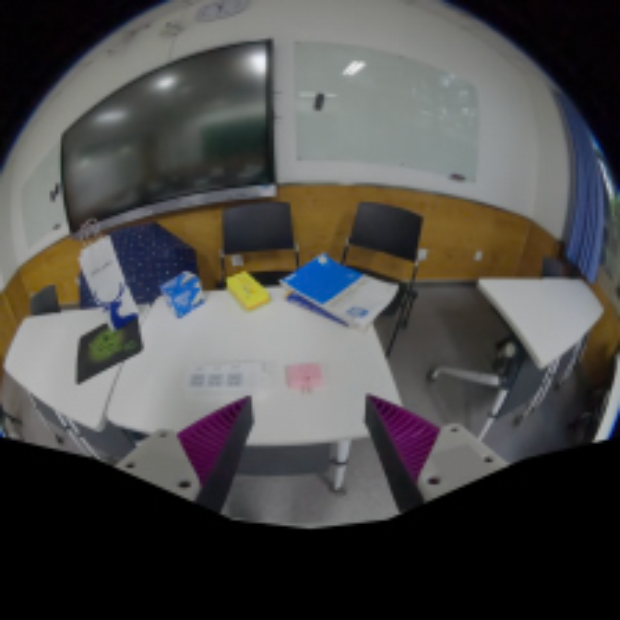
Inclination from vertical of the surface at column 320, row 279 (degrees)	87
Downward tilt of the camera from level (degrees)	40
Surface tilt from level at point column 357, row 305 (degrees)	7
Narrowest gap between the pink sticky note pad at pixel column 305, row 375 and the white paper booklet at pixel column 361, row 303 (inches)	5.9
